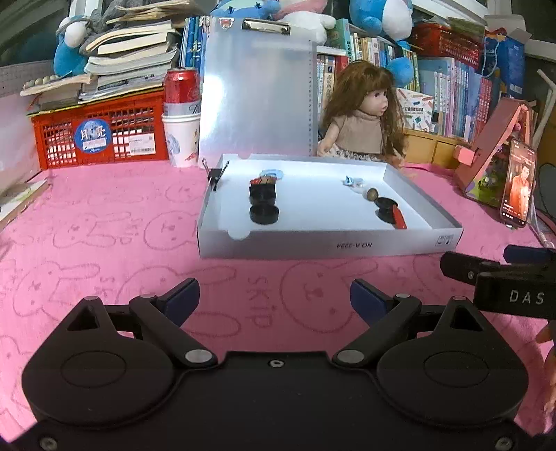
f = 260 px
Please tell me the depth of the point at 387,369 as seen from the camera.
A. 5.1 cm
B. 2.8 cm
A.
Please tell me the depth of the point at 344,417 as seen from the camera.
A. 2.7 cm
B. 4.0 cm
B.
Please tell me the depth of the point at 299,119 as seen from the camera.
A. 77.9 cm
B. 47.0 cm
B.
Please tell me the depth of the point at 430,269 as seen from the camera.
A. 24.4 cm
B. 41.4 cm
A.
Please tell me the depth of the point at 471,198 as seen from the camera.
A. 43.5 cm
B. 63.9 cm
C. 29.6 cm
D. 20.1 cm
A.
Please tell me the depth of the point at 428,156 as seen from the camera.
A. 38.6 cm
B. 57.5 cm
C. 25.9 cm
B.
